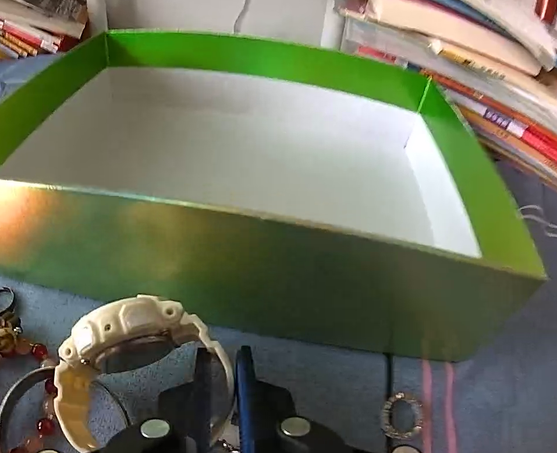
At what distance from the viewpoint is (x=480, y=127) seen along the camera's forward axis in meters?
0.326

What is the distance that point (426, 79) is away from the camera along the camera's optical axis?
256 mm

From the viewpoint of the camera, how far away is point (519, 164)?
32.6 centimetres

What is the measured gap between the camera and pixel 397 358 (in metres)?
0.161

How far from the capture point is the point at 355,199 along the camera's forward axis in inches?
9.35

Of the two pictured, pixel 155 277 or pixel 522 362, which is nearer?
pixel 155 277

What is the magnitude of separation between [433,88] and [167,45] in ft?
0.690

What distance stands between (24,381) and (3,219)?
71 millimetres

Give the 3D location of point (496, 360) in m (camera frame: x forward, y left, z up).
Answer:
(0.168, -0.128, -0.070)

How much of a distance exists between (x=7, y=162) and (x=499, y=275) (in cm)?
25.1

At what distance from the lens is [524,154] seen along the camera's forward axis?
31.9 cm

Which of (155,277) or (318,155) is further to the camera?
(318,155)

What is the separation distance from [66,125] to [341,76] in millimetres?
210

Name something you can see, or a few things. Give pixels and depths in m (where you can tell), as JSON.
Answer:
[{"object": "small sparkly ring", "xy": [403, 416]}, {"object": "cream watch", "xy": [120, 343], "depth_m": 0.102}]

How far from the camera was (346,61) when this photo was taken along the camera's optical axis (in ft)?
0.837

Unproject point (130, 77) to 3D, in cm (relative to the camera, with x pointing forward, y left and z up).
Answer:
(27.1, 12.1, 13.1)

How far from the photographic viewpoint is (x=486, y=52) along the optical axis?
25.4cm

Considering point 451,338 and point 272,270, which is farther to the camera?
point 451,338
